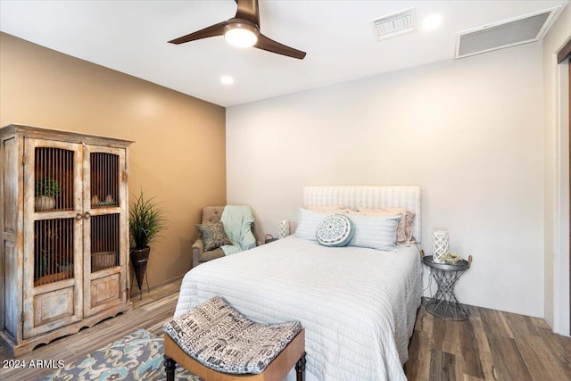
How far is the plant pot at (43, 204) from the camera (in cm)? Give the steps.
Edges: (34, 203), (55, 203)
True span ≈ 18.3 cm
Apparent span = 55 − 34 = 21 px
Focal length ≈ 270 px
Distance = focal length × true span ÷ apparent span = 270 × 18.3 ÷ 21 = 235.3 cm
